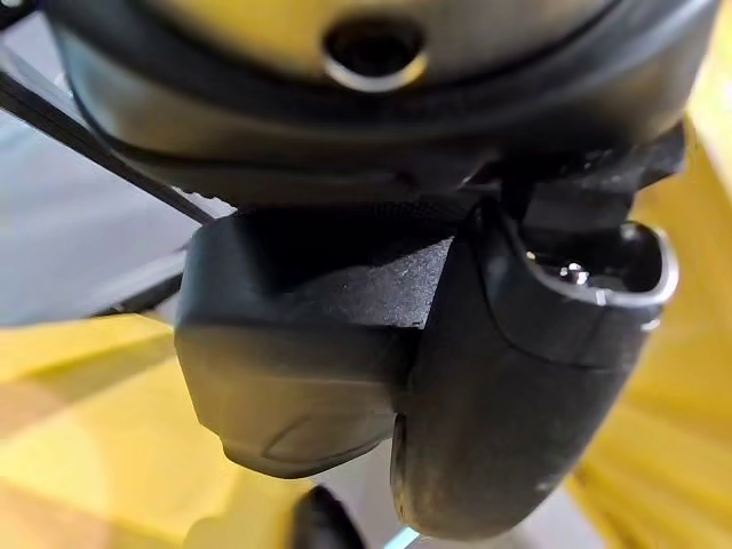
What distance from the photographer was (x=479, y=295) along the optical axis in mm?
65

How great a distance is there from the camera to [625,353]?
62mm

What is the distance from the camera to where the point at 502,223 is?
61 millimetres

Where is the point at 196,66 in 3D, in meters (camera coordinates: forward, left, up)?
(0.047, 0.025, 0.030)

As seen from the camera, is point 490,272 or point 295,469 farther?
point 295,469

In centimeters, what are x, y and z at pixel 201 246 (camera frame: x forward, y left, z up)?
(8.8, 4.6, 1.1)

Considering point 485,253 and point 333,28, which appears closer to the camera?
point 333,28

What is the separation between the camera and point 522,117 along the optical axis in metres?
0.051

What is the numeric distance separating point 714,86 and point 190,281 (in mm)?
217

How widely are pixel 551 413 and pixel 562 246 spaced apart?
33mm

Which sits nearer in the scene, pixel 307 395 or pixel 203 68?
pixel 203 68

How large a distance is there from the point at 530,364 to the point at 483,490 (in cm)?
3.9

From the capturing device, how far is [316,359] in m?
0.082

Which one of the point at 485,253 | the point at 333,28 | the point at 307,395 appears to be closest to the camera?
the point at 333,28

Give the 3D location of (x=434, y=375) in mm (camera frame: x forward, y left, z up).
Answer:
(78, -12, -19)

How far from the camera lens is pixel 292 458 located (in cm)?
11.7

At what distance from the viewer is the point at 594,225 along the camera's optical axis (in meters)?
0.062

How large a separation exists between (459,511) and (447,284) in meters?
0.062

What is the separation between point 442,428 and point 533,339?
0.108ft

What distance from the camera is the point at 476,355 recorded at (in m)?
0.069

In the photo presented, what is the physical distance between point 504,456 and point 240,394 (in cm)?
6.7

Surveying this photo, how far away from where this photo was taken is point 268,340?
79 millimetres

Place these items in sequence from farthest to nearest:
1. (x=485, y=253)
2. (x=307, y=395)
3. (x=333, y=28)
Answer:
(x=307, y=395)
(x=485, y=253)
(x=333, y=28)
